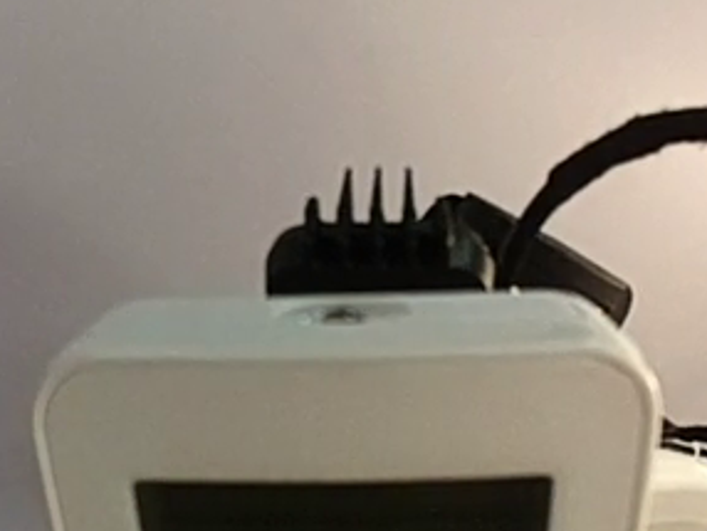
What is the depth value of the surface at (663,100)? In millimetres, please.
661 mm.
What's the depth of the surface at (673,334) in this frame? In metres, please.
0.678 m.
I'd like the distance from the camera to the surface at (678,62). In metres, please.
0.656 m.
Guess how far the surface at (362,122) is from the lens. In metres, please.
0.660 m.
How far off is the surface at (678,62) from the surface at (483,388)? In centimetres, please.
67.4 cm.
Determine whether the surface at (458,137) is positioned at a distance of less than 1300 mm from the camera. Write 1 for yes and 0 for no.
1
